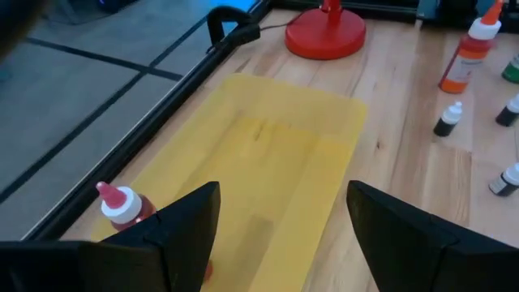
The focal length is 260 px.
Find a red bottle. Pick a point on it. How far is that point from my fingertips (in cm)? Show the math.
Where the fingertips would meet: pixel (285, 194), depth ≈ 11.0 cm
Red bottle: pixel (126, 207), depth ≈ 20.5 cm
Forward = object depth - fingertip depth = 20.5 - 11.0 = 9.5 cm
Right of the fingertips ≈ -11.6 cm
Down from the fingertips ≈ 2.7 cm
Distance = sqrt(forward^2 + right^2 + down^2) = sqrt(9.5^2 + (-11.6)^2 + 2.7^2) = 15.2 cm
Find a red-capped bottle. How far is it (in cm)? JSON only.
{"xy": [474, 47], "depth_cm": 32.5}
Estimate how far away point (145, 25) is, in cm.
255.7
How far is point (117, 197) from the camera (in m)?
0.20
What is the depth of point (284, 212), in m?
0.29
